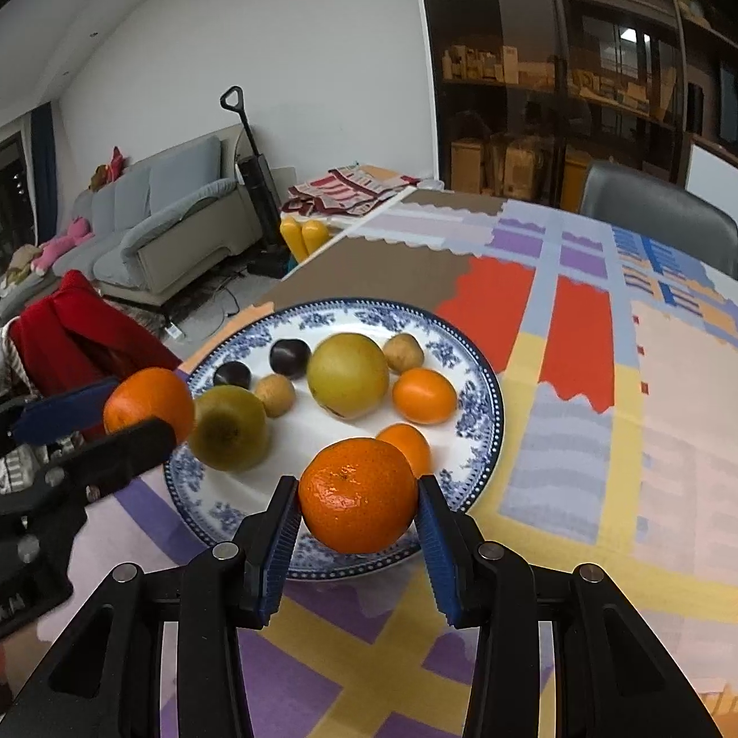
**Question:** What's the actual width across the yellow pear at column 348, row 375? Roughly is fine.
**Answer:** 0.05 meters

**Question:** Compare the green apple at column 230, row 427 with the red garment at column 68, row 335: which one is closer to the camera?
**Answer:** The green apple

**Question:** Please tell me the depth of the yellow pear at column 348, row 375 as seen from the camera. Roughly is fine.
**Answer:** 0.19 meters

